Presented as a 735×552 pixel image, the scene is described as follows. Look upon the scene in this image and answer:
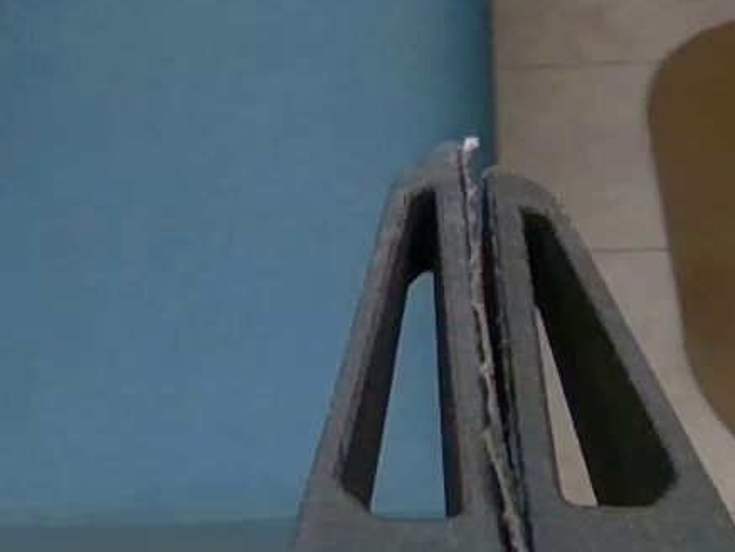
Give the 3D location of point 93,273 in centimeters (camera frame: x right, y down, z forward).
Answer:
(-16.5, -0.2, 65.4)

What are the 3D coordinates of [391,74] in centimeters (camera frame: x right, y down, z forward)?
(1.4, -13.7, 74.4)

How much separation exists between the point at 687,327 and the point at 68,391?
75.8cm

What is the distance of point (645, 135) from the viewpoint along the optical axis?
53.05 inches

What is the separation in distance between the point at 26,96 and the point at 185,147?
0.139 meters

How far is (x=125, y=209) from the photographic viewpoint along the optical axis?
0.688m

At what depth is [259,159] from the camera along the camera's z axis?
2.310ft

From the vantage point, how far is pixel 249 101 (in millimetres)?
742

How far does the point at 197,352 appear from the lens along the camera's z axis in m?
0.607

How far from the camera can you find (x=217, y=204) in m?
0.681

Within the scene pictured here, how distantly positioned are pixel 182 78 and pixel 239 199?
0.446ft

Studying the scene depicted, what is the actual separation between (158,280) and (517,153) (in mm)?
780

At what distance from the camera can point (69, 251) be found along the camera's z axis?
669 mm

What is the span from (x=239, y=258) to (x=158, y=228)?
0.062 meters

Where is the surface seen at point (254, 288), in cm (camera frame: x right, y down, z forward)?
(-6.6, 0.7, 63.3)

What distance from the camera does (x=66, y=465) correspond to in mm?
569

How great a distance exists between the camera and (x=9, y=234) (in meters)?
0.684
